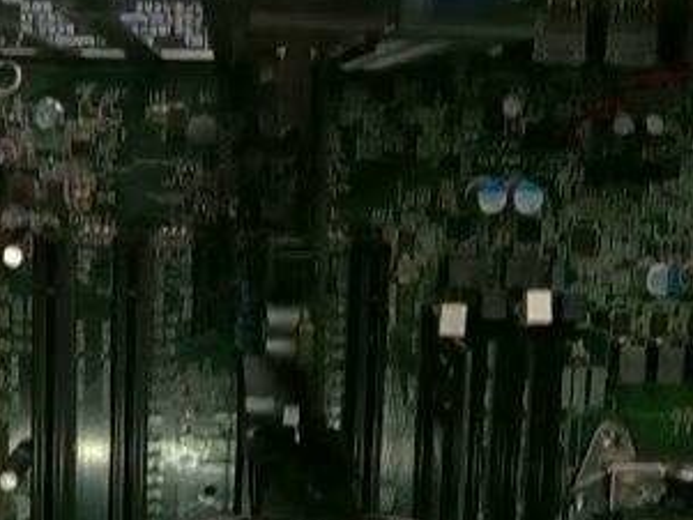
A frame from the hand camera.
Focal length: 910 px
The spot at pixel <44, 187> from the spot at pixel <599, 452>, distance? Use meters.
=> Approximately 0.163 meters.
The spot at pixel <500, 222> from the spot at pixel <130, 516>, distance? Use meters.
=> Approximately 0.125 meters.
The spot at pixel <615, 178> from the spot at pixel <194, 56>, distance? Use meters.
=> Approximately 0.115 meters.
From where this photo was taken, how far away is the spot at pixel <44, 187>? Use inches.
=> Around 8.9 inches.
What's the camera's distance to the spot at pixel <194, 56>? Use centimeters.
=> That's 22.2 centimeters.
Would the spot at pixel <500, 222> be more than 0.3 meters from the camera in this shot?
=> no
